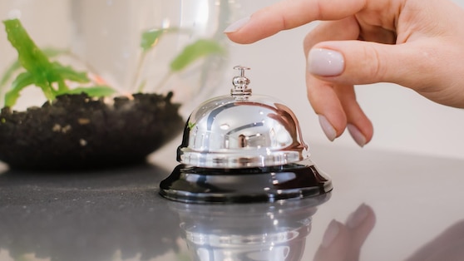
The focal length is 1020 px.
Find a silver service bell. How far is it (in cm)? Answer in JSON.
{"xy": [243, 152], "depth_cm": 49.3}
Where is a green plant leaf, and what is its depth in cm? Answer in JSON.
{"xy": [196, 53], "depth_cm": 61.4}
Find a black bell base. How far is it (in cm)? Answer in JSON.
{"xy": [245, 183], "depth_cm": 49.3}
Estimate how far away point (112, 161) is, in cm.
61.6
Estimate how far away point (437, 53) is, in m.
0.515
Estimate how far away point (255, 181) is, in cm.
49.3
